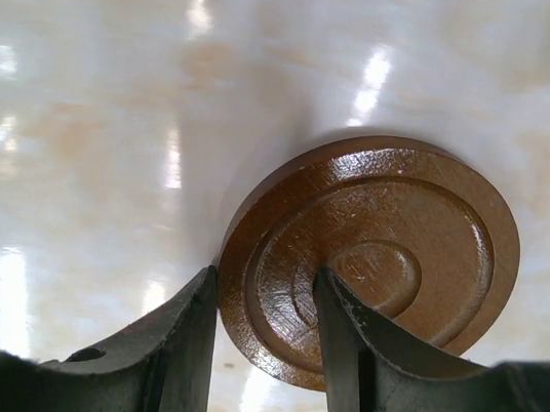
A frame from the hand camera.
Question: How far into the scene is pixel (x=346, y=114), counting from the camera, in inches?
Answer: 5.0 inches, roughly.

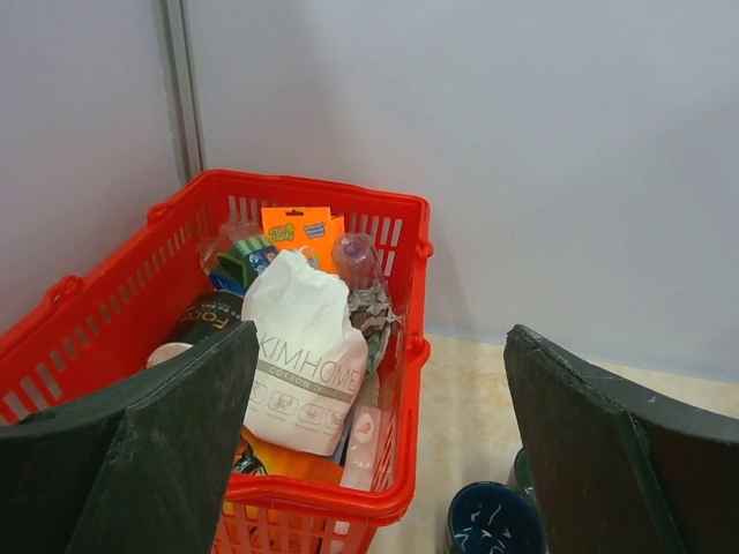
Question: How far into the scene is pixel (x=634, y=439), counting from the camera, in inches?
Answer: 2.8 inches, roughly.

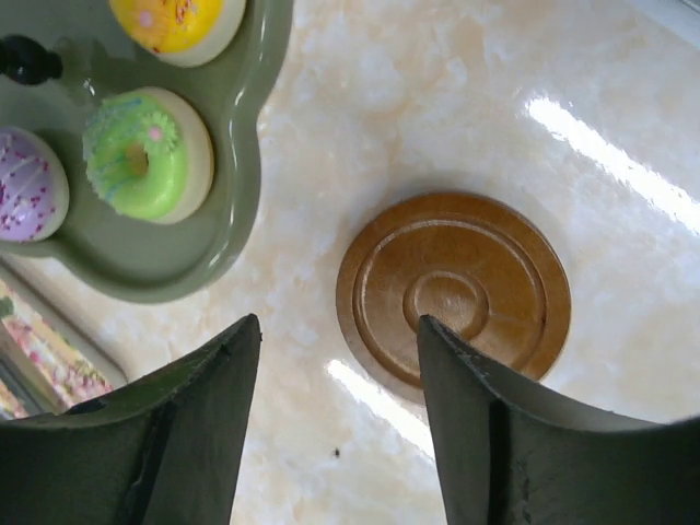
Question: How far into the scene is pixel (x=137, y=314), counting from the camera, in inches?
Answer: 11.2 inches, roughly.

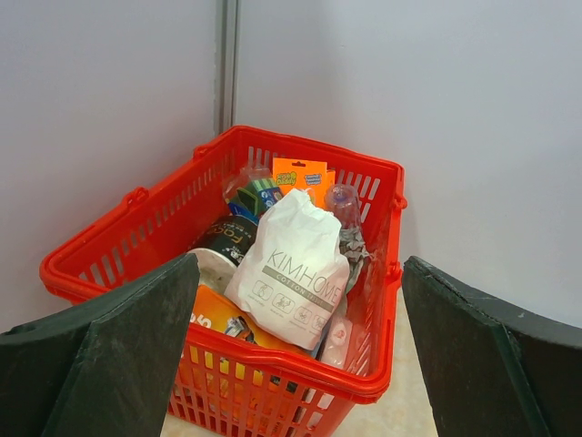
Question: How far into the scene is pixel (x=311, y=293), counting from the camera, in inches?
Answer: 15.7 inches, roughly.

